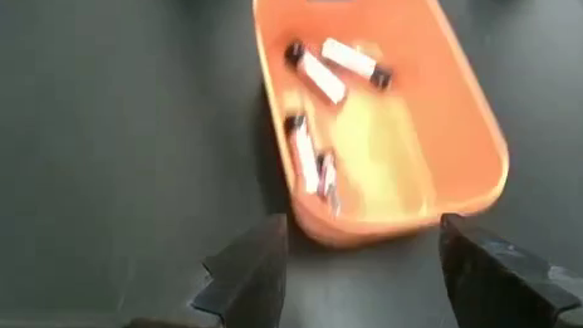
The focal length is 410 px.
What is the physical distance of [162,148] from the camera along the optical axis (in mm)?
240

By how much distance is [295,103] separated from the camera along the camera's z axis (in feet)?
0.850

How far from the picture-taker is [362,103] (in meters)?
0.267

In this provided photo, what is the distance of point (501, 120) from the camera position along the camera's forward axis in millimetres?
283

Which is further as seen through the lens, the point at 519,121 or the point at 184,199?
the point at 519,121

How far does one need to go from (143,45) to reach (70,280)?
15.2 cm

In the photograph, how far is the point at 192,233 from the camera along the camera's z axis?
0.219 meters

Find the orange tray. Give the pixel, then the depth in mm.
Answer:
(380, 123), 263 mm

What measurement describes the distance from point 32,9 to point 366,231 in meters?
0.261

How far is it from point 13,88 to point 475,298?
0.270 metres

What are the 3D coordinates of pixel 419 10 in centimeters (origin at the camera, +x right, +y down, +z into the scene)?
(7.8, -9.4, 24.3)

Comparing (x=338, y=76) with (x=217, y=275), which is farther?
(x=338, y=76)

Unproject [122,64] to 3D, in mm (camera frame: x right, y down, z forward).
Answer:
(-106, -63, 265)

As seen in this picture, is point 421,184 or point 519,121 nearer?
point 421,184

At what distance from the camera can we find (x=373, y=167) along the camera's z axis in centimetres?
24.8

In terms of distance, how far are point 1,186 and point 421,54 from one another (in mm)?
245

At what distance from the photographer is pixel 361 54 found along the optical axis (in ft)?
0.890

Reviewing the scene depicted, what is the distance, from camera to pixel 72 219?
216 millimetres
